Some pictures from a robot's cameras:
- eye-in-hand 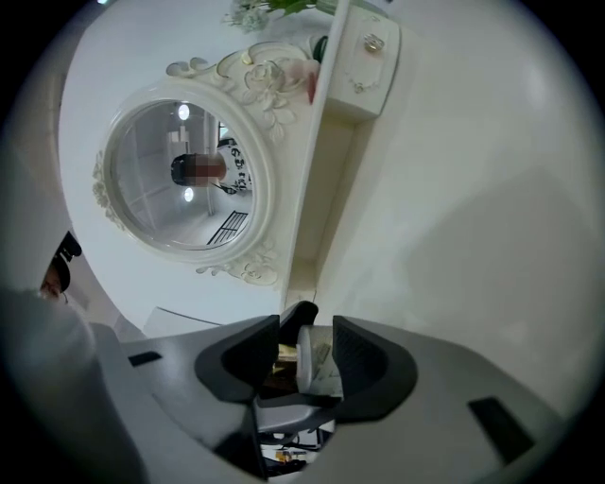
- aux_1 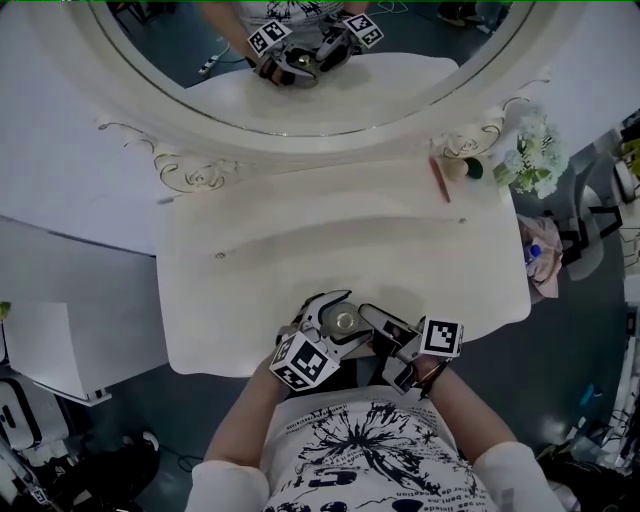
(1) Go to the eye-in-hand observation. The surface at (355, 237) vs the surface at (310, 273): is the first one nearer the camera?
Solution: yes
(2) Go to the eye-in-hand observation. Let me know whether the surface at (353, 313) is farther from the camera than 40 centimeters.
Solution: no
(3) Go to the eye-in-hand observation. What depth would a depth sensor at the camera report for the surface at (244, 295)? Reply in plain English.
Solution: Close to 58.5 centimeters.
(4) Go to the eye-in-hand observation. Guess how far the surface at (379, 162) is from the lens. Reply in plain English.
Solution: Its depth is about 15.6 centimeters.
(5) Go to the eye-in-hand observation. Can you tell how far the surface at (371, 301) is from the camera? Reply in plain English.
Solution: Somewhere near 15.8 centimeters.
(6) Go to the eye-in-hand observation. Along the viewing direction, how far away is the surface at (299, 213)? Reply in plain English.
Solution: 23.0 centimeters.
